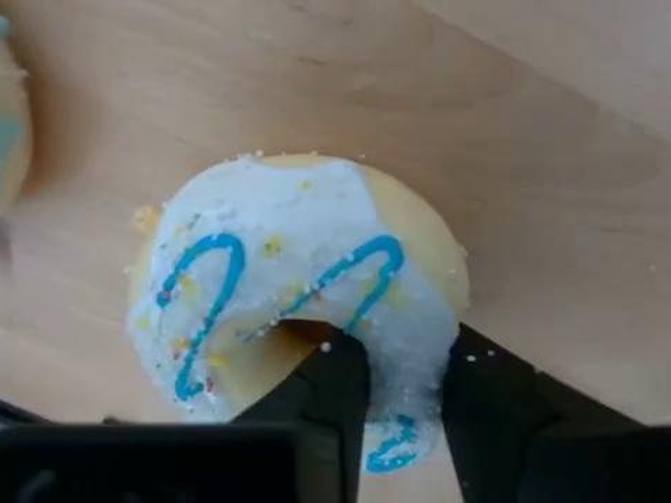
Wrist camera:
<question>So how far away from us is the surface at (524, 319) in this picture? Roughly is fine.</question>
<answer>Looks like 12 cm.</answer>
<question>How far is the surface at (228, 28) away from the surface at (329, 59)? Roughly is fine.</question>
<answer>Around 2 cm, point to point.</answer>
<question>How far does the camera sit from the surface at (122, 133)? Roughly is fine.</question>
<answer>11 cm.</answer>
<question>What depth would a depth sensor at the camera report for the surface at (329, 59)? Roughly is fine.</question>
<answer>It's about 9 cm away.</answer>
<question>distance from camera to the surface at (572, 270)? Roughly is fine.</question>
<answer>11 cm from the camera.</answer>
